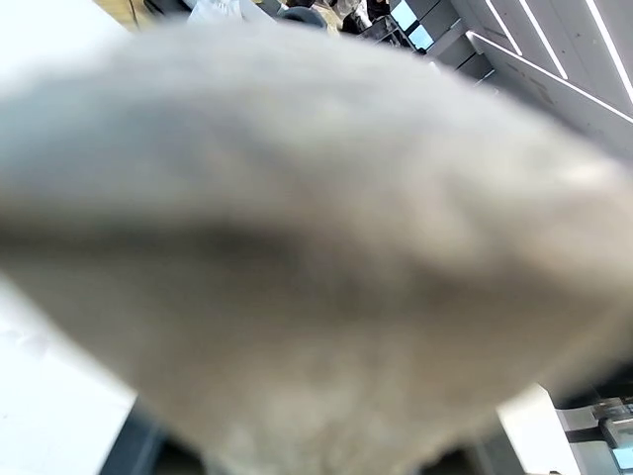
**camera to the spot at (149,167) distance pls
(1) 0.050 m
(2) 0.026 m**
1

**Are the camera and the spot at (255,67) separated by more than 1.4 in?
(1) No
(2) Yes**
2

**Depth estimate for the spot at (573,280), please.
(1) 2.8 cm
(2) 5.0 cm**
2

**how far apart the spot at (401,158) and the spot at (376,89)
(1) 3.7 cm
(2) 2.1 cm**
2

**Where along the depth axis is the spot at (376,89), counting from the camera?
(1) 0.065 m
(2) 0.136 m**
1

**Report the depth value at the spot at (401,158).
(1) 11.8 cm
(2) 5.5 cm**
2

